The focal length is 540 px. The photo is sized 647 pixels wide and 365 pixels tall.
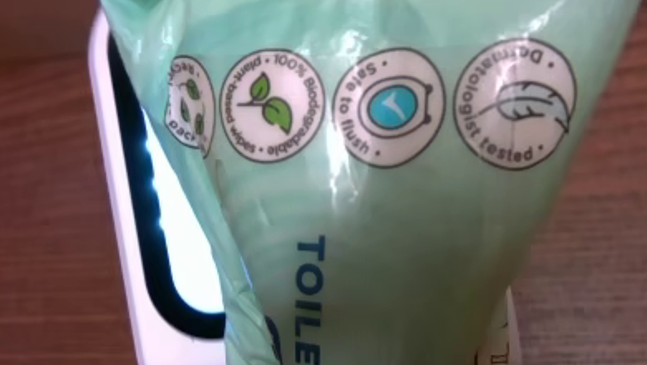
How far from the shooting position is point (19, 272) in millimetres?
224

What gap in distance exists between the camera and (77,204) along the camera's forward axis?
0.230 m

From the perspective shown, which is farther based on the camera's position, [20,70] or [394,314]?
[20,70]

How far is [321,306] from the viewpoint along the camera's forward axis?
0.222ft

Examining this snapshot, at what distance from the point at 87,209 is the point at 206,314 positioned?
125 millimetres

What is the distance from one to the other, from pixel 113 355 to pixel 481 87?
18.0 centimetres

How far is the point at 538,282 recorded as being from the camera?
17.0cm

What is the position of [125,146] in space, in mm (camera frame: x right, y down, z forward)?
(-48, -9, 136)

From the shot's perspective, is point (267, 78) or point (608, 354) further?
point (608, 354)

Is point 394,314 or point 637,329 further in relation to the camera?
point 637,329

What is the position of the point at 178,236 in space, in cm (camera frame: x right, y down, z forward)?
(-3.4, 1.3, 13.0)

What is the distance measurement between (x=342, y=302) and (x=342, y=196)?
0.52 inches

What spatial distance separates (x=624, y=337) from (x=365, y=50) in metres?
0.140

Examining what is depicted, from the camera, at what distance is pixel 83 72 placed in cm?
25.8

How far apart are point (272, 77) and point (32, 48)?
0.772 feet

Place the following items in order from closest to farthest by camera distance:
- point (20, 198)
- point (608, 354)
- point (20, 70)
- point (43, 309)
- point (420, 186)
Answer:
point (420, 186), point (608, 354), point (43, 309), point (20, 198), point (20, 70)

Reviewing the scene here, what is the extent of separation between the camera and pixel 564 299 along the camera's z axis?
0.166 metres

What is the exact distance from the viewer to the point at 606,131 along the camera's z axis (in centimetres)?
18.3

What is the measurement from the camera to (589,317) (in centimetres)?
16.2

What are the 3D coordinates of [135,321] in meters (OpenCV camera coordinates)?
(-0.044, 0.033, 0.130)

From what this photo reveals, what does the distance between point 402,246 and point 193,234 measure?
76 mm

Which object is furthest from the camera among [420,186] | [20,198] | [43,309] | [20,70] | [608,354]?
[20,70]

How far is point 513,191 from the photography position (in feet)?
0.220
